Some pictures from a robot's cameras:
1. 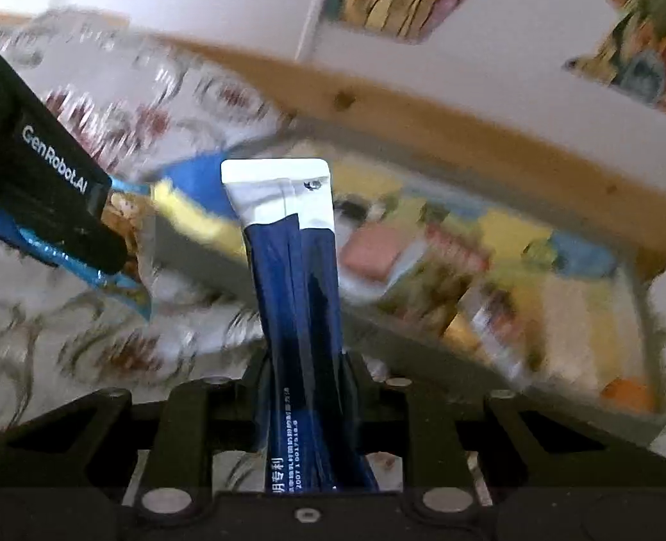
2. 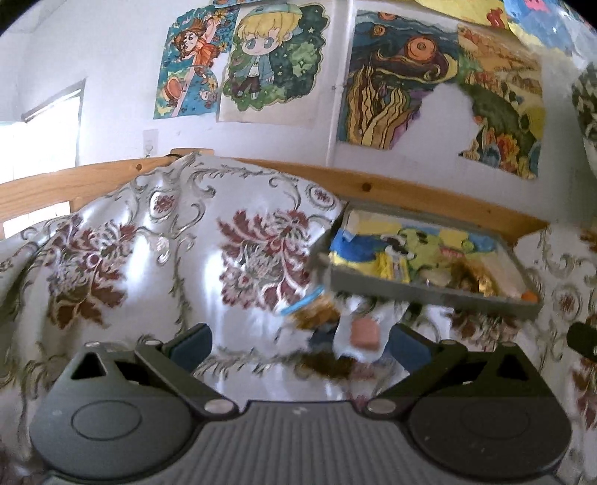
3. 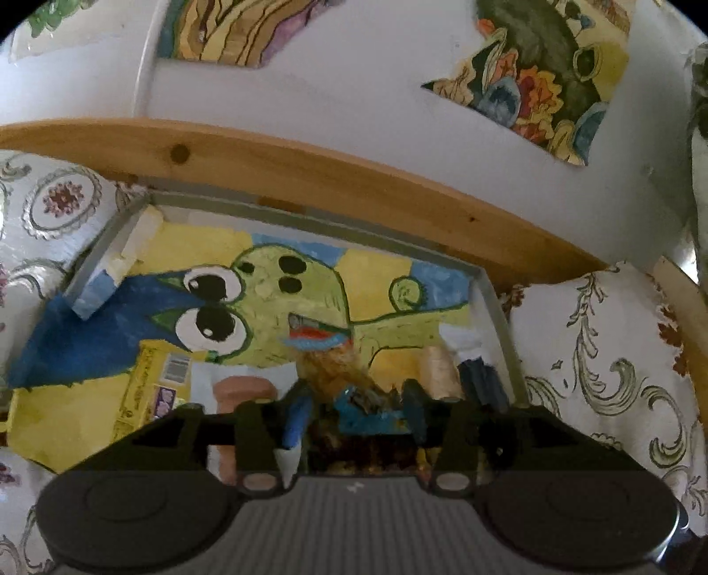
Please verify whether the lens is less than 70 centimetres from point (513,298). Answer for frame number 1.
yes
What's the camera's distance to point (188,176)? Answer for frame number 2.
41.3 centimetres or so.
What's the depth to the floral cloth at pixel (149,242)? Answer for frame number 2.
Somewhere near 33.8 centimetres.
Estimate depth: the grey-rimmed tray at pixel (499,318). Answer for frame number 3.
Depth: 28.9 centimetres.
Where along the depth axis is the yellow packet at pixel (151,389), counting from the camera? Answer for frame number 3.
Roughly 17.0 centimetres.
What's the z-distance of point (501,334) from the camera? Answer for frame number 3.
The camera is 28.1 centimetres from point (501,334).
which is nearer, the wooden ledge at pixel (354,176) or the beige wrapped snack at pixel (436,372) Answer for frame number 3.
Closer: the beige wrapped snack
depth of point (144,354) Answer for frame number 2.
I'd estimate 8.0 centimetres.
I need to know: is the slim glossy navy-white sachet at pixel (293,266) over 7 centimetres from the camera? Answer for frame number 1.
yes
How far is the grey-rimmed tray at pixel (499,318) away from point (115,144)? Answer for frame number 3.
Best guess: 40.8 centimetres.
